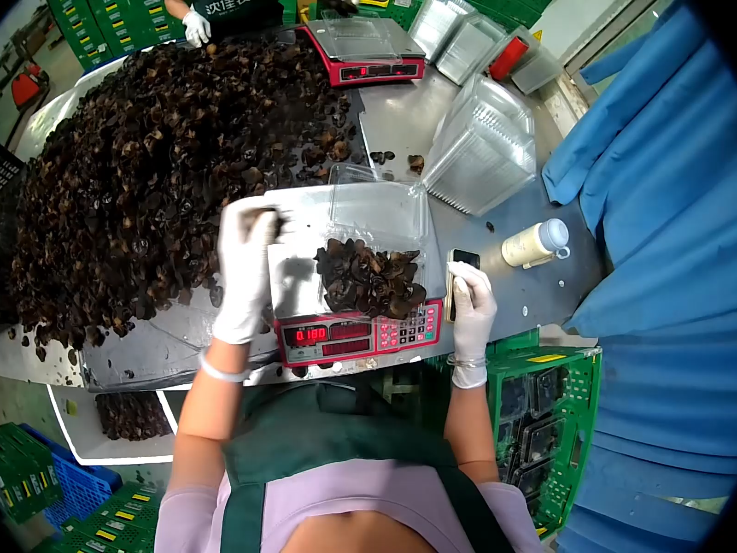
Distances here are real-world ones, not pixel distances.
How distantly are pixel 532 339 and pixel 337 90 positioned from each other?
944 millimetres

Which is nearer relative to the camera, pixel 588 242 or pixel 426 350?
pixel 426 350

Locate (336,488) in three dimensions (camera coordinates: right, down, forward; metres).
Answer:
(-0.023, 0.177, 0.189)

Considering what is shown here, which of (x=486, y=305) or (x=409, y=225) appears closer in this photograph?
(x=486, y=305)

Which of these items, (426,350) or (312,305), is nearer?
(312,305)

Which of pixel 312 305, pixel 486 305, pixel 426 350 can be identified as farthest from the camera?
pixel 426 350

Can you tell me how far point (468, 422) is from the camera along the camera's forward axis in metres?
0.353

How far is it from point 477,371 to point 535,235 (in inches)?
14.24

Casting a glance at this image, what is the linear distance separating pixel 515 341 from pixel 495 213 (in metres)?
0.414

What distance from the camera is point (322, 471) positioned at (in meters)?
0.197

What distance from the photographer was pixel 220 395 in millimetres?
281

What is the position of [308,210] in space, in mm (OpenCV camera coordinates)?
(-98, -110, 456)

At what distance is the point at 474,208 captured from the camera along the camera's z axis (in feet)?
2.016

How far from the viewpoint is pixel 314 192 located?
1.526ft

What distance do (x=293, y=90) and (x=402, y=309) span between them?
1.935 ft

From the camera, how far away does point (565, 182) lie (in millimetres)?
755

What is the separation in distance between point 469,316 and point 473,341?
0.037m

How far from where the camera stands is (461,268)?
0.364 meters

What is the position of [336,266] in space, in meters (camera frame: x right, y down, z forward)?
(-0.045, -0.014, 0.401)

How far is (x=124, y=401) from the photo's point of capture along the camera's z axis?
70.3 cm

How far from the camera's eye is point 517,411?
24.30 inches

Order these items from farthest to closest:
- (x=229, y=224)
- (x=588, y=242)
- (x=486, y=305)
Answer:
(x=588, y=242) > (x=486, y=305) > (x=229, y=224)

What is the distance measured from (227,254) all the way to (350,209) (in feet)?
0.809
